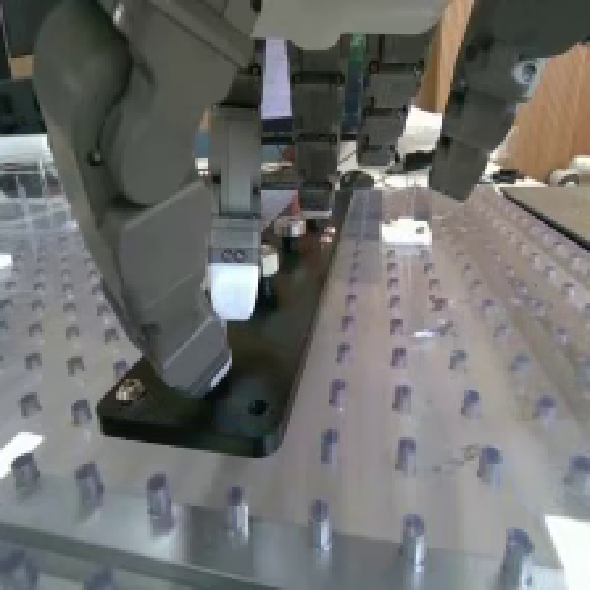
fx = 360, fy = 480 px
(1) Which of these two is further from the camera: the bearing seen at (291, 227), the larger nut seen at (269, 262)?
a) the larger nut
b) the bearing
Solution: b)
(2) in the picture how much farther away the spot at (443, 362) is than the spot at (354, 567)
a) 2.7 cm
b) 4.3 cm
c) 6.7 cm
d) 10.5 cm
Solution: c)
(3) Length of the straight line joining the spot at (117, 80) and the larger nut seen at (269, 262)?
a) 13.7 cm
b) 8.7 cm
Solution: a)
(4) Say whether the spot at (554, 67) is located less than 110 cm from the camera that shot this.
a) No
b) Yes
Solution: a)
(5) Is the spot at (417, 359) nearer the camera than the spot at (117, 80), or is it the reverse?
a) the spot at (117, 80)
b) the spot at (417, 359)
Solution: a)
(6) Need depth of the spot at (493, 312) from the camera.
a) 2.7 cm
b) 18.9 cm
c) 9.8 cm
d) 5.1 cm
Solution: b)
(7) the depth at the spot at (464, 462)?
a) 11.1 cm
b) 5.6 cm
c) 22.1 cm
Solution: a)
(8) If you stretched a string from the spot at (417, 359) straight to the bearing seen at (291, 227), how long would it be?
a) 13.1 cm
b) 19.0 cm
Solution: a)
